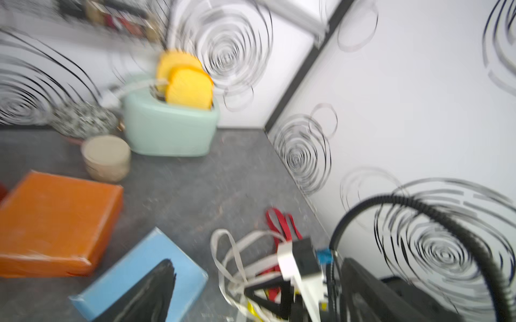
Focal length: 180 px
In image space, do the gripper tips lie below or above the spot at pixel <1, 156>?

Below

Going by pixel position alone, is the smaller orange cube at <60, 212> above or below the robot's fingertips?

Above

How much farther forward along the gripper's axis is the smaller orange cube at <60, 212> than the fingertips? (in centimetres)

16.3

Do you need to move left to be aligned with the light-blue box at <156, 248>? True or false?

True

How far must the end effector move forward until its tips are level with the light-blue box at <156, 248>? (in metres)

0.159

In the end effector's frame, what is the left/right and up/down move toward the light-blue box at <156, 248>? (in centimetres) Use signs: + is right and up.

(-17.7, -18.5)

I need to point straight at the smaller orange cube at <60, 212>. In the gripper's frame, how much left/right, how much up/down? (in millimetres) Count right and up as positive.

(-316, -110)

